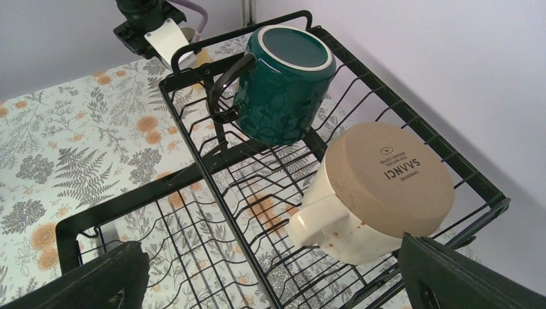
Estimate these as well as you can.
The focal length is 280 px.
I'd like the distance from the camera to pixel (440, 215). Answer: 17.5 cm
I'd like the distance from the camera to pixel (247, 295). Answer: 39.7 cm
I'd like the distance from the camera to pixel (185, 18). Answer: 45.2 cm
I'd like the distance from the camera to pixel (179, 262). Answer: 41.7 cm
I'd like the distance from the camera to pixel (180, 140). Answer: 54.0 cm
I'd like the distance from the camera to pixel (25, 163). Answer: 49.9 cm
Less than 37 cm from the camera: is that where pixel (231, 78) is? Answer: yes
